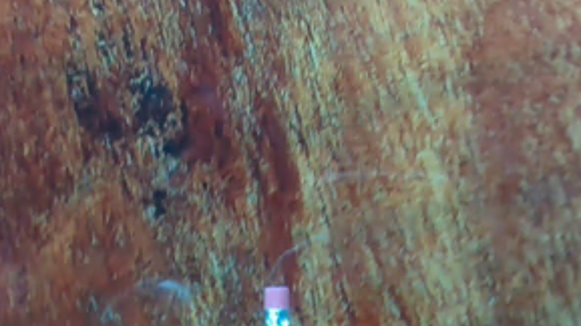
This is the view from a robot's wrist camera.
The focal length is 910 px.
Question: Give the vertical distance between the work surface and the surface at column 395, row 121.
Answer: Relative to the work surface, the height of the surface at column 395, row 121 is 0.0 cm.

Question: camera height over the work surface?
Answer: The lens's height over the work surface is 29.6 cm.

